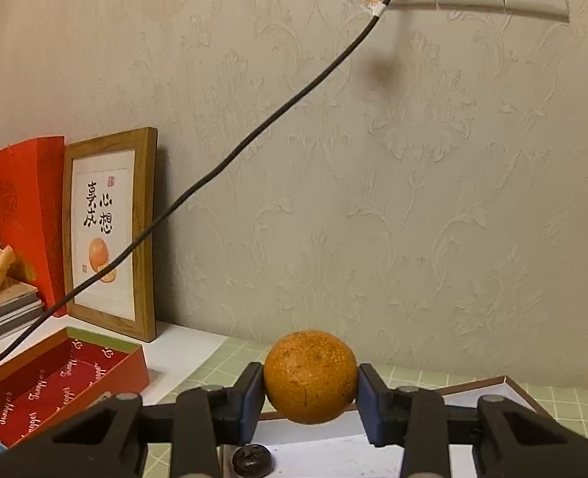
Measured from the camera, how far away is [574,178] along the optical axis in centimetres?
39.4

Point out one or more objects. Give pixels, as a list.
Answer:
- white-lined box [516, 392]

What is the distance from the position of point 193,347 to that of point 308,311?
0.193 meters

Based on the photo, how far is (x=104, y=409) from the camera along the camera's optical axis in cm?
8.4

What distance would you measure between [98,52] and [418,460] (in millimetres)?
836

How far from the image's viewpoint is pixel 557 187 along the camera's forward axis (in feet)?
1.331

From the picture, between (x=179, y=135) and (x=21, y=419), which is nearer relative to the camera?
(x=21, y=419)

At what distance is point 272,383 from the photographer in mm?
136

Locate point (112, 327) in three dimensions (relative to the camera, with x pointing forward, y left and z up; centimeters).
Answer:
(64.3, 33.2, -15.3)

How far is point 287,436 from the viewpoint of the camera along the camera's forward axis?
0.369m

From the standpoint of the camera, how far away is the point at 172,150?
620 mm

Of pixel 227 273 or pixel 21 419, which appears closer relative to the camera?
pixel 21 419

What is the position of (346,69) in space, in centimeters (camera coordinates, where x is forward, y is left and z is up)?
(48.4, -6.7, 22.8)

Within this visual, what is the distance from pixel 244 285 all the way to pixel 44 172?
1.556 feet

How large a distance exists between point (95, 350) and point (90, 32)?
62.7cm

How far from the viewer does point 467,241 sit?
18.45 inches

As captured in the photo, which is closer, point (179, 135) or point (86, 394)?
point (86, 394)

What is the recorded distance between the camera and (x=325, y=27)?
48.0 centimetres
